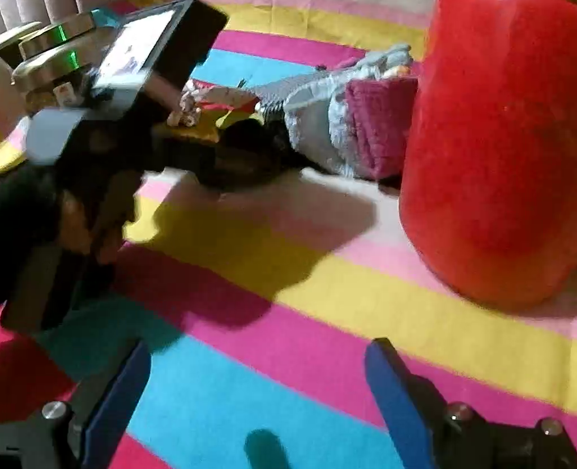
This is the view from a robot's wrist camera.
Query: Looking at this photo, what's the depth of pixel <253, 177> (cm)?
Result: 29.1
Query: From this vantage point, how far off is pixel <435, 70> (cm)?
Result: 15.0
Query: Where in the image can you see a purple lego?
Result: purple lego not found
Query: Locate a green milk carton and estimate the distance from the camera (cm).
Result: no green milk carton in view
